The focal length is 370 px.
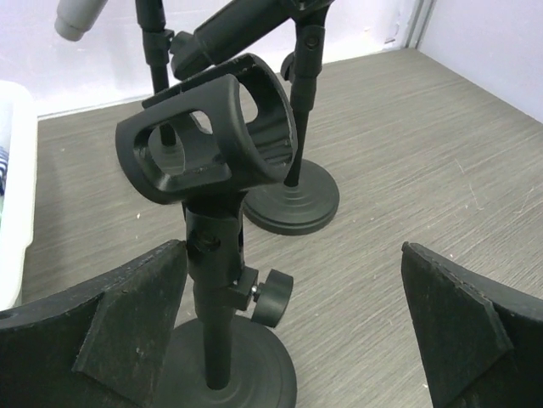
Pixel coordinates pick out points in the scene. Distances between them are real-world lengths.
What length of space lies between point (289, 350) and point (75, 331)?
0.24 m

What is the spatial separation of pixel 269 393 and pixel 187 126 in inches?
8.11

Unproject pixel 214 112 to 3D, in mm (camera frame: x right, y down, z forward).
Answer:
(-17, -27, 112)

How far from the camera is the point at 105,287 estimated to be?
0.10 metres

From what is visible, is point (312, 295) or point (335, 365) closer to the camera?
point (335, 365)

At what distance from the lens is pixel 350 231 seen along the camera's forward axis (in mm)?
384

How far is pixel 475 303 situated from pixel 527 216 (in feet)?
1.39

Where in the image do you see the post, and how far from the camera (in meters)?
[212, 280], 0.158 meters

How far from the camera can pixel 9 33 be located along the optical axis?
0.44 m

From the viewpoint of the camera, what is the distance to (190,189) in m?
0.12

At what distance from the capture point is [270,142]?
0.13m

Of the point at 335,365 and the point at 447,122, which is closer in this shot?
the point at 335,365

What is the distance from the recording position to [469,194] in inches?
17.26

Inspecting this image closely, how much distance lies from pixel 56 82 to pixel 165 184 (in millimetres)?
468

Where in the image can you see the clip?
[212, 140]

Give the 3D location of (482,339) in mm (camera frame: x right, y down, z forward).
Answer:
(49, 32, 81)

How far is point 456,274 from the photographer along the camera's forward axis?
100 millimetres

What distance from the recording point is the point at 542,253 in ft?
1.24

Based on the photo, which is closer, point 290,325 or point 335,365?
point 335,365
